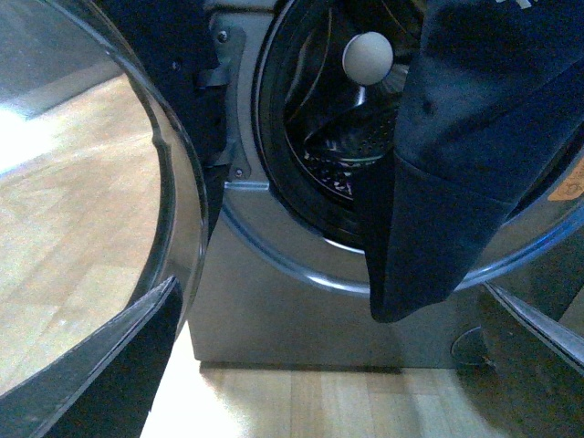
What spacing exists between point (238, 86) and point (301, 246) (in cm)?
23.5

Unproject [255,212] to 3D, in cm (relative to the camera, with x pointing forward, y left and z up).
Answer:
(48.8, 4.9, 1.6)

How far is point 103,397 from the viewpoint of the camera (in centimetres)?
6.7

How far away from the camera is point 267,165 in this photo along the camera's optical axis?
0.451 meters

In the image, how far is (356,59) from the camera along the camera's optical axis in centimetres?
72.0

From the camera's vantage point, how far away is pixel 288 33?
1.188 feet

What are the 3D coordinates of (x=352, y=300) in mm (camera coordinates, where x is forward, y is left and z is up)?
(580, -97, -121)

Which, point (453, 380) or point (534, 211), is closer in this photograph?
point (534, 211)

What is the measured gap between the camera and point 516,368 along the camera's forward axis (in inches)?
3.31

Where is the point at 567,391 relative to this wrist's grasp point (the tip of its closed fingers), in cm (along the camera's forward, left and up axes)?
(-3.1, -4.4, -1.4)

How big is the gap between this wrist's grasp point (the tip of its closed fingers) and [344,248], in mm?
430

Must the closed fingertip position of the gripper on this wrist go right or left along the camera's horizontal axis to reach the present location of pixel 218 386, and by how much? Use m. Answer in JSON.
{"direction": "left", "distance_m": 0.143}

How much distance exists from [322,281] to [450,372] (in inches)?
14.05

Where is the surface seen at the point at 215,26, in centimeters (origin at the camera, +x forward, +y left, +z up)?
(35.5, 7.4, 19.4)

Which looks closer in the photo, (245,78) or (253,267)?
(245,78)

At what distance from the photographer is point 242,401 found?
2.084 feet

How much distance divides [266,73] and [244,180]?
0.437 feet

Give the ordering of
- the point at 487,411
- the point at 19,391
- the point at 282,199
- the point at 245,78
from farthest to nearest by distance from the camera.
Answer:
the point at 487,411
the point at 282,199
the point at 245,78
the point at 19,391

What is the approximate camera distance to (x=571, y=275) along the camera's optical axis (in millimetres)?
538

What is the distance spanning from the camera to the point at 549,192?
0.457 metres

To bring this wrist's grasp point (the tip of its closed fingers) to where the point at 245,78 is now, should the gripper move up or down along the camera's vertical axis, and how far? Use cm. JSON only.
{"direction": "up", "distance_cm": 17.3}

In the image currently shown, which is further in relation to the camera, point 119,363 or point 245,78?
point 245,78

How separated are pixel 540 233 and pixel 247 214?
15.85 inches

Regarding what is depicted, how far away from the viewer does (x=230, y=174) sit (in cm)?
45.1

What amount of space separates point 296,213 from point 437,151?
0.294 m

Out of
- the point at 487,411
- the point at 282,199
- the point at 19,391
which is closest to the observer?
the point at 19,391

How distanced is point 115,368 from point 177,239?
264 millimetres
